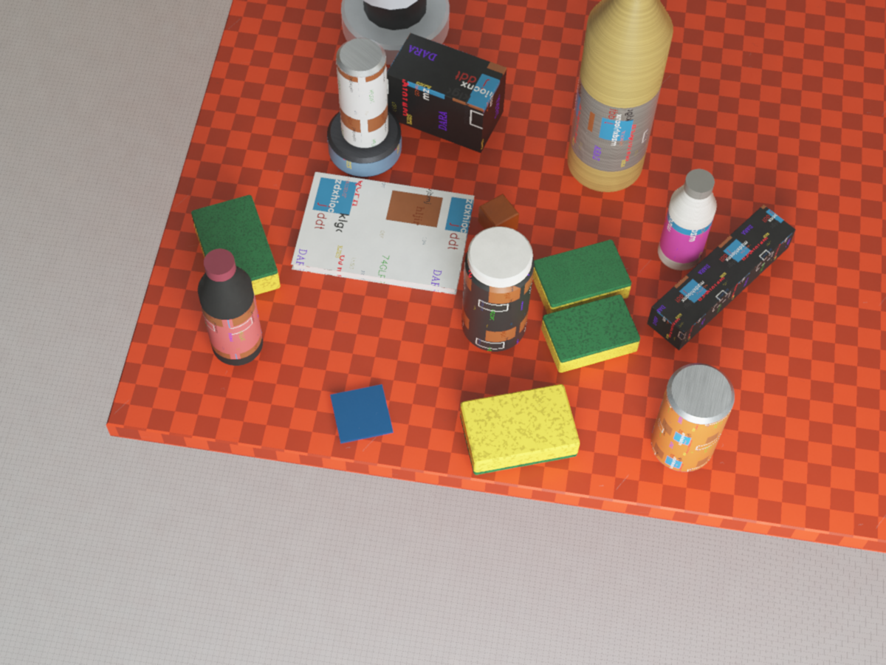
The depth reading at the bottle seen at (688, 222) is 5.1 ft.
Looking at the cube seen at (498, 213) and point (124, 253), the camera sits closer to the cube seen at (498, 213).
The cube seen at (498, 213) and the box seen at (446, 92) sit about 0.5 ft from each other.
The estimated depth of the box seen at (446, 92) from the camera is 5.4 ft.
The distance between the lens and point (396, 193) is 5.5 ft.
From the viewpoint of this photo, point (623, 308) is 5.2 ft away.
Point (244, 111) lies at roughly 5.7 ft from the camera.
